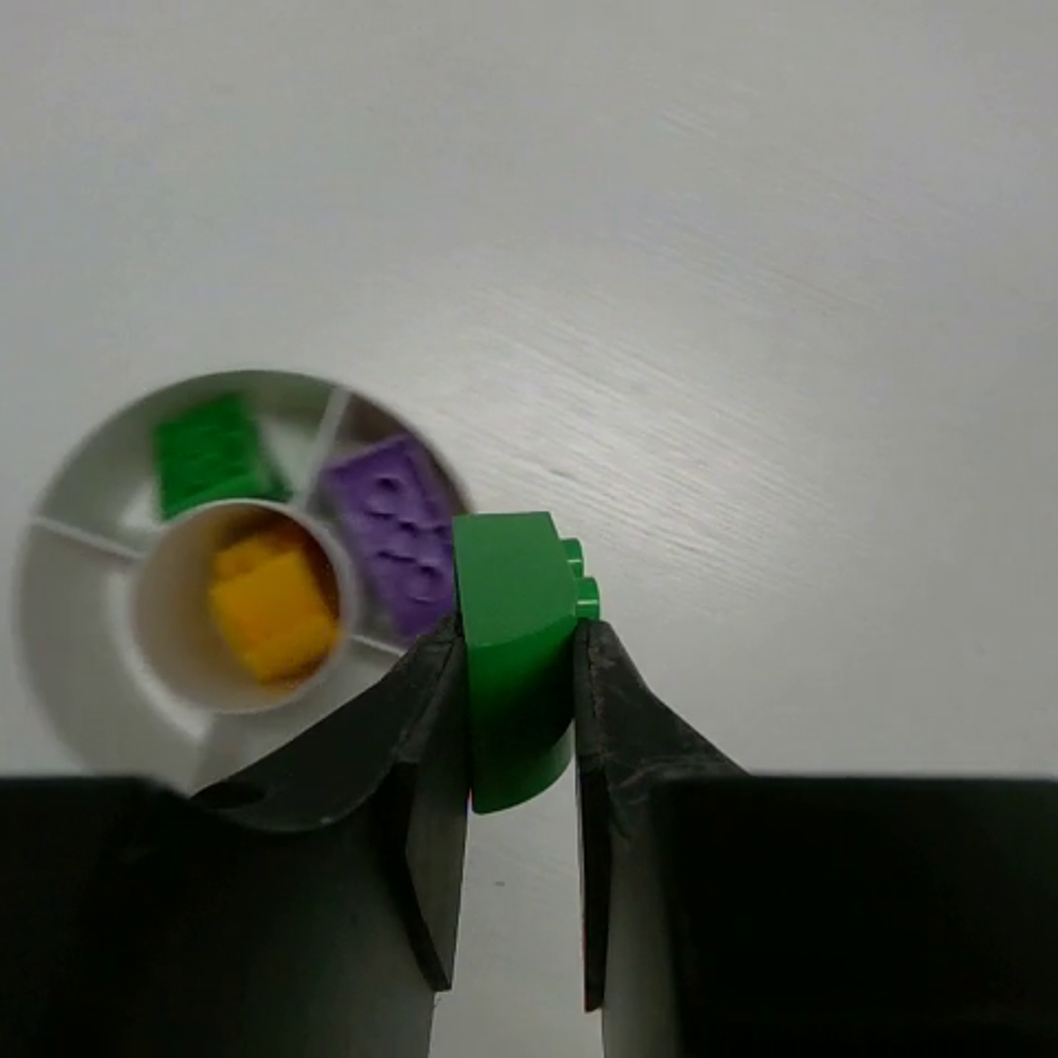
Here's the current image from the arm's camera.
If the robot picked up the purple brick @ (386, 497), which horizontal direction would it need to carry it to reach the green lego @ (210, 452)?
left

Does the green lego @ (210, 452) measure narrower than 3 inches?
yes

